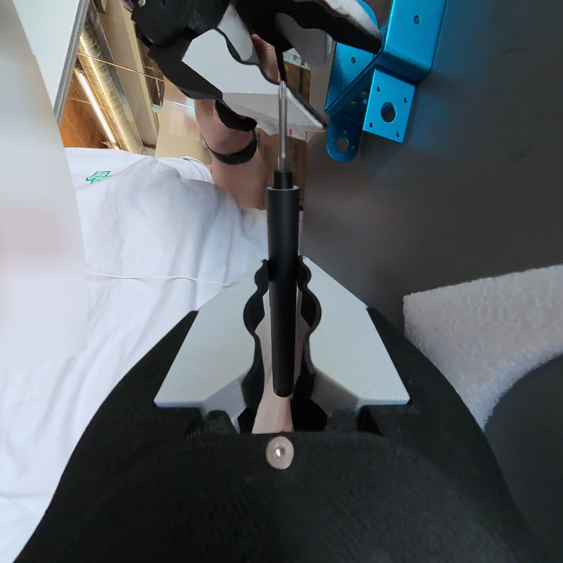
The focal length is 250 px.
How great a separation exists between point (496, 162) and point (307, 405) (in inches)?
6.80

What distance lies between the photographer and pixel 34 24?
6.653 feet

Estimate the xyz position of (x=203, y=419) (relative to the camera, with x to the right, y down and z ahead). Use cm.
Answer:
(-2.0, 3.5, 6.3)

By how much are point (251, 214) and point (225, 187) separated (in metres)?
0.069

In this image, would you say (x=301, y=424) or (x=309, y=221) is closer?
(x=301, y=424)

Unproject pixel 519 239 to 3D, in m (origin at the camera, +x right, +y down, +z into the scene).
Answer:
(0.069, -0.012, 0.070)

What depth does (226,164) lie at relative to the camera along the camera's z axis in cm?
30.8

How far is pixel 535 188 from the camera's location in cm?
6.8

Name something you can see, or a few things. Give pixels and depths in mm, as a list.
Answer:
- black screwdriver (283,274): 132 mm

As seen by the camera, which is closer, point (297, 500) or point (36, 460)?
point (297, 500)

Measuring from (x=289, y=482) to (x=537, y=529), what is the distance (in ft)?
0.222

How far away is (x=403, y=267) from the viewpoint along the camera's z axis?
111 millimetres

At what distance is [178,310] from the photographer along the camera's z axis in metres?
0.241

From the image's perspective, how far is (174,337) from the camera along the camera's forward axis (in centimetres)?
8.3

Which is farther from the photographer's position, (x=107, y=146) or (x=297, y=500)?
(x=107, y=146)

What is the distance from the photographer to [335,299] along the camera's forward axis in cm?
9.9

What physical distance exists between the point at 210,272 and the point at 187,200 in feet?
0.265

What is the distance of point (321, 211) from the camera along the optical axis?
0.200 meters
